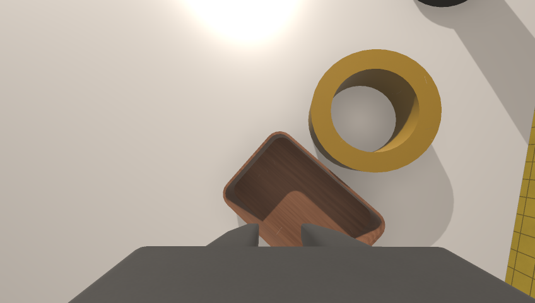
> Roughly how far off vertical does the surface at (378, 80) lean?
about 0°
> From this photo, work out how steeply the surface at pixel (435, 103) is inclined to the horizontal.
about 0°
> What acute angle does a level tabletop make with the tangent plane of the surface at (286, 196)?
about 0°
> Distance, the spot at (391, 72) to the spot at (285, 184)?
about 5.9 inches
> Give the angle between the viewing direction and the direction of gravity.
about 7°
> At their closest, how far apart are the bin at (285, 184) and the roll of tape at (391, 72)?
about 0.4 inches
